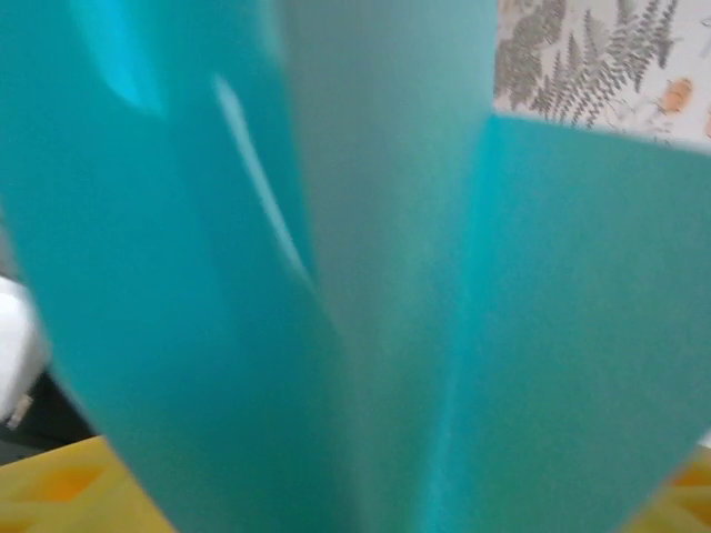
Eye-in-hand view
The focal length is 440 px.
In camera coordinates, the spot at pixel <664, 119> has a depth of 25 centimeters.
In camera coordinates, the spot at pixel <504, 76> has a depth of 48 centimeters.
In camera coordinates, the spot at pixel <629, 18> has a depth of 29 centimeters.
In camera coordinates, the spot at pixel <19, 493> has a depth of 6 centimeters.
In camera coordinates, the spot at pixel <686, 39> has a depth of 24 centimeters.
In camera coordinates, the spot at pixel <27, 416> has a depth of 36 centimeters.
